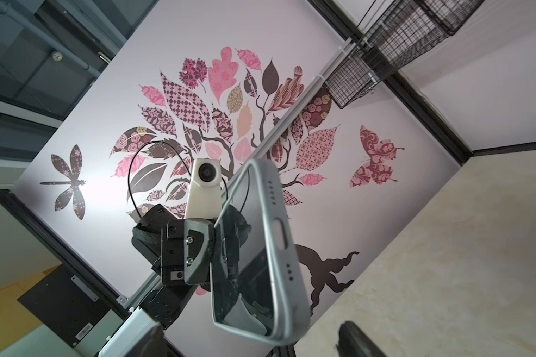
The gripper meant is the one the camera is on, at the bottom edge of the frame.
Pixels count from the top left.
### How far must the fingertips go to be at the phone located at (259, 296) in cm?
Around 1.5 cm, I'd say.

